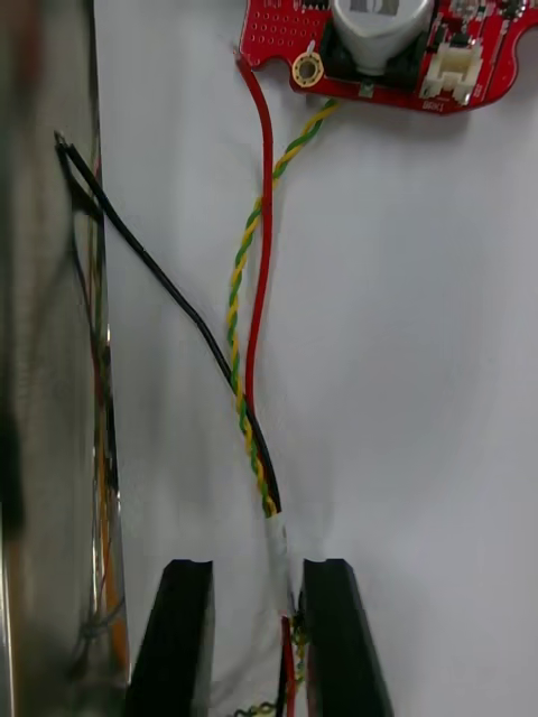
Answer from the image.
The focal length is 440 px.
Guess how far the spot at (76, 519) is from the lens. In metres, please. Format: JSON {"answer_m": 0.108}
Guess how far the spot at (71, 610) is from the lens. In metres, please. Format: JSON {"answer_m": 0.112}
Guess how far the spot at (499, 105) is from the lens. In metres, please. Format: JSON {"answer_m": 0.088}
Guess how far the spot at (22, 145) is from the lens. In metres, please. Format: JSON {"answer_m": 0.079}
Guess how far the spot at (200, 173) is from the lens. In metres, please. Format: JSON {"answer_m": 0.097}
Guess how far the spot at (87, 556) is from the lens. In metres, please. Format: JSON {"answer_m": 0.114}
